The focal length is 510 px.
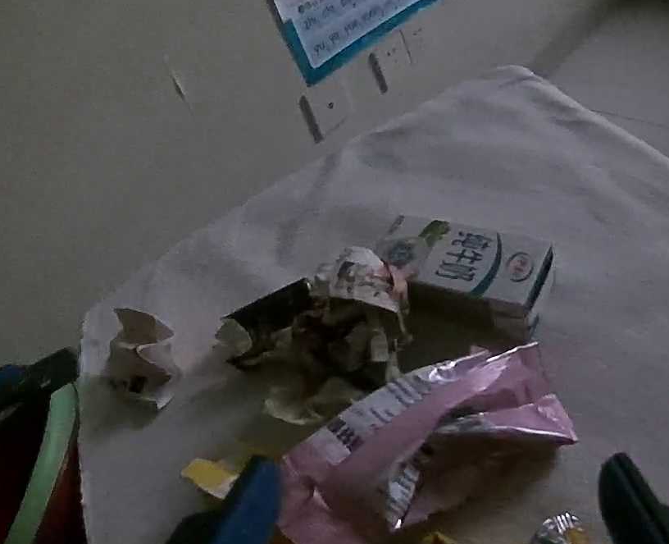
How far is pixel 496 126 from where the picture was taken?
0.43m

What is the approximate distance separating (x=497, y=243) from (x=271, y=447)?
0.19m

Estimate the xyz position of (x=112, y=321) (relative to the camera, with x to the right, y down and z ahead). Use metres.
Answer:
(-0.224, 0.042, 0.469)

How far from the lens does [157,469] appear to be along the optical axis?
325mm

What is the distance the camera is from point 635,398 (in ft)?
0.74

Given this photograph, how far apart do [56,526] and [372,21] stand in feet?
2.85

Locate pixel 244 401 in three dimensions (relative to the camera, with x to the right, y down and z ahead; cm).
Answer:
(-6.3, 8.6, 33.5)

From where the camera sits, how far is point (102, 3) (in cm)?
52.7

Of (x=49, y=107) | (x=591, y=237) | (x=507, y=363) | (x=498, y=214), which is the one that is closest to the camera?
(x=507, y=363)

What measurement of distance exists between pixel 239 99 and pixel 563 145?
496 millimetres

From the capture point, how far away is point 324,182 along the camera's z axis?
470mm

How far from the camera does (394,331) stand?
264 millimetres

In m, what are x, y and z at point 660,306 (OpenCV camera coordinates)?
(0.193, 0.017, 0.256)

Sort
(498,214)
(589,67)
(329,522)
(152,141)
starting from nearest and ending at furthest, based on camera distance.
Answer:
(329,522) < (498,214) < (152,141) < (589,67)

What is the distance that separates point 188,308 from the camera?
0.43m

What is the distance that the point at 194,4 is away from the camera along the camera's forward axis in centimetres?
61.5

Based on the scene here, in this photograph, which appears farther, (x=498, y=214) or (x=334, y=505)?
(x=498, y=214)

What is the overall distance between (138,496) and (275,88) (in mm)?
622

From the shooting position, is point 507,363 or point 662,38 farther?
point 662,38

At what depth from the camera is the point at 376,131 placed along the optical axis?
0.49 m

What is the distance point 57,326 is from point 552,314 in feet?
2.02

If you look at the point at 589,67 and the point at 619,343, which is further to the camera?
the point at 589,67

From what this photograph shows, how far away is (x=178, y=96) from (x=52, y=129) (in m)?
0.18
